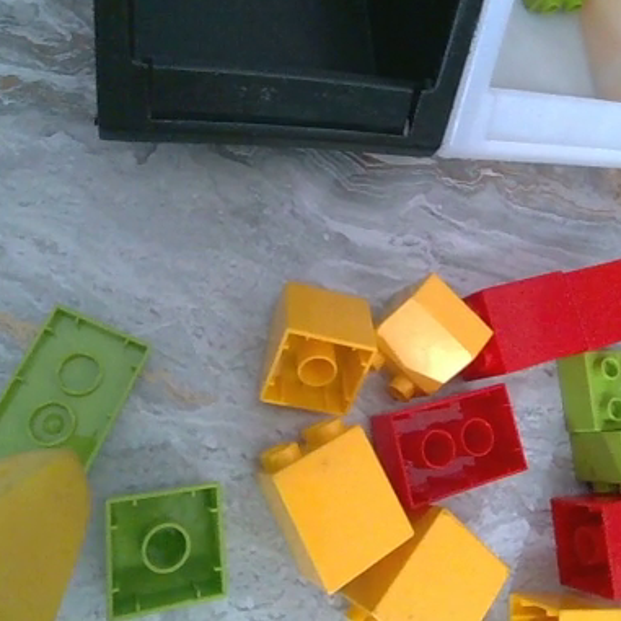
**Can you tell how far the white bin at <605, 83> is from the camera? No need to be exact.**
320 mm.

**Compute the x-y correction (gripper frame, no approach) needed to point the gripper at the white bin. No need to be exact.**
102 mm to the right, then 8 mm up.

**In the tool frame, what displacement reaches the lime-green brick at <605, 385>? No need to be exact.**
82 mm to the right, then 89 mm down, then 140 mm forward.

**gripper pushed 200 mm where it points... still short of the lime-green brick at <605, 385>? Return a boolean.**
False

